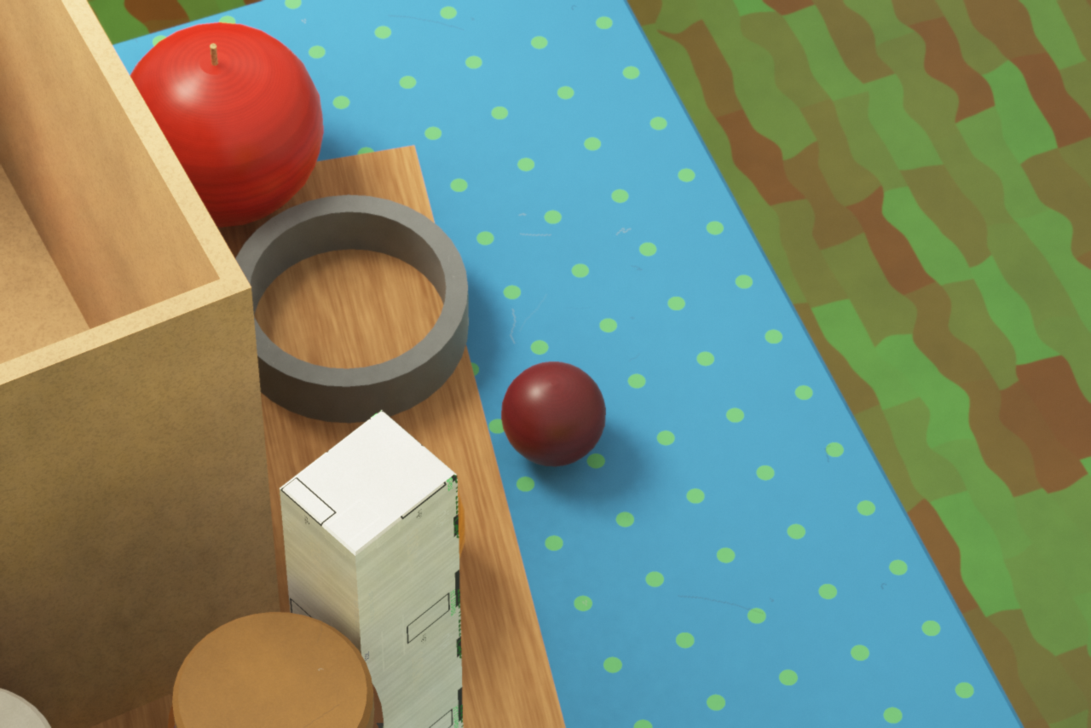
> how far is it the surface at (x=23, y=20) to the ball located at (x=553, y=413)
No need to be exact.
It's about 24 centimetres.
> Tell me if the ball located at (x=553, y=413) is nearer to the camera than 90 centimetres.
No.
> Can you tell how far the surface at (x=48, y=8) is from the camera? No need to be exact.
That's 142 centimetres.
